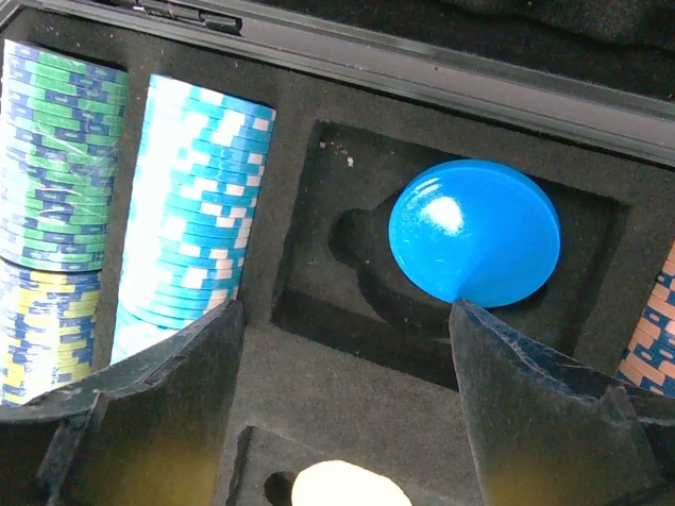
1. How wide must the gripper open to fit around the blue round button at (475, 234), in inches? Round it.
2 inches.
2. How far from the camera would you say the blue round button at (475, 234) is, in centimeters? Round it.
13 centimeters.
